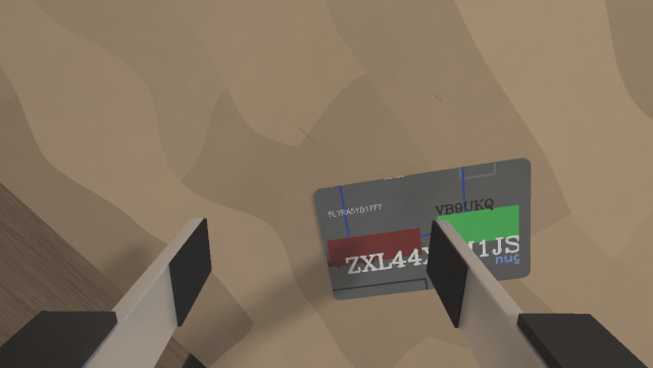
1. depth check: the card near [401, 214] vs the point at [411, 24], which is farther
card near [401, 214]
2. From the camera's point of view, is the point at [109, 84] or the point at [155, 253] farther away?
point at [155, 253]
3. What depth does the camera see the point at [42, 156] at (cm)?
14.4
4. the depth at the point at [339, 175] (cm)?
14.2
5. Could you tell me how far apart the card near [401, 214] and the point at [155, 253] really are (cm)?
10.9
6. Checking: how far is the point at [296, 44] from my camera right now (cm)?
12.7
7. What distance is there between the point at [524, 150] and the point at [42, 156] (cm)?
19.4
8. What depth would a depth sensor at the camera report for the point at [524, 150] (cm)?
13.6
